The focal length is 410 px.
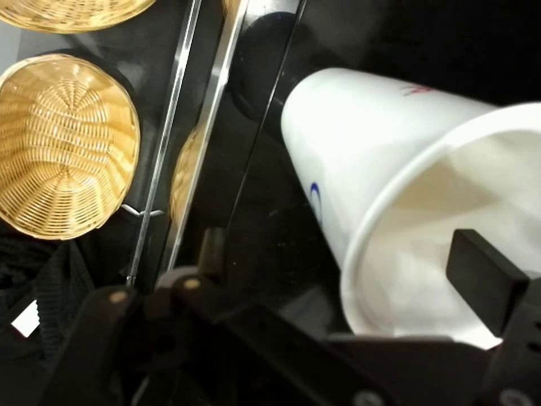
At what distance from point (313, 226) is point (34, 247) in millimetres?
450

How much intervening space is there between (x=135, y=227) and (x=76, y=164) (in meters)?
0.111

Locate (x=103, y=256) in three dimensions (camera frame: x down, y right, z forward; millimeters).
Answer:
(75, -232, 571)

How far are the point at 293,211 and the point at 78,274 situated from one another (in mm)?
374

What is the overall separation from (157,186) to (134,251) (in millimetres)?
105

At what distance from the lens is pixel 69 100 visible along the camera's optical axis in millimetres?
490

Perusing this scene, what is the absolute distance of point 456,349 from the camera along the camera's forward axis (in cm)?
9.4

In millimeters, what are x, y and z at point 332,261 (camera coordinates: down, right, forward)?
(42, 44, 296)

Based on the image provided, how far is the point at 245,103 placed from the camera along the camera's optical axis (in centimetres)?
22.8

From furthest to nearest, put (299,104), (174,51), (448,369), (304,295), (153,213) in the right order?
(153,213) → (174,51) → (304,295) → (299,104) → (448,369)

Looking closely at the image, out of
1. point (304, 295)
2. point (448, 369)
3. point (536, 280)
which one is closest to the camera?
point (448, 369)

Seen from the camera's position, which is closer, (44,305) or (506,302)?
(506,302)

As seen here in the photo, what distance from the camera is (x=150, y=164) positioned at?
525mm

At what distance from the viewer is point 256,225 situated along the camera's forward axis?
0.268 meters

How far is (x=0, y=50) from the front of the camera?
125.5 centimetres

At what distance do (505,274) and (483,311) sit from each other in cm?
1.9

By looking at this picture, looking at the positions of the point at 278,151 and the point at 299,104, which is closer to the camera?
the point at 299,104

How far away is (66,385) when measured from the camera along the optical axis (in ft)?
0.260

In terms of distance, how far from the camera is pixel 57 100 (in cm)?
48.7

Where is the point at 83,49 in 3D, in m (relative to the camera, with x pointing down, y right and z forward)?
(-0.176, -0.215, 0.473)

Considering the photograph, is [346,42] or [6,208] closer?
[346,42]

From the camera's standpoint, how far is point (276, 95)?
229 millimetres

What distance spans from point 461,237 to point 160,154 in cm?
40.3
